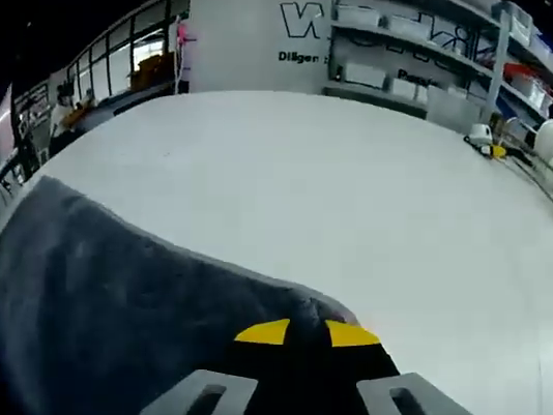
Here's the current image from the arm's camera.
I need to know if the spot at (385,194) is closer than 100 millimetres to the camera. Reply YES or NO. NO
Tell me the distance between the spot at (374,223) and the spot at (296,64). Report lengths in millimeters. Leave out the unit. 2447
Straight-line distance, the spot at (389,227) to the spot at (207,67) (millimeters)? Leave out the unit. 2759
Is the spot at (374,223) less than 80 millimetres from the camera? Reply YES or NO. NO
Does the spot at (264,259) lie farther from the camera than the spot at (207,67)? Reply YES or NO. NO
Compute the depth of the spot at (361,264) in camera coordinates. Report lengths in millimeters. Leave out the unit. 148
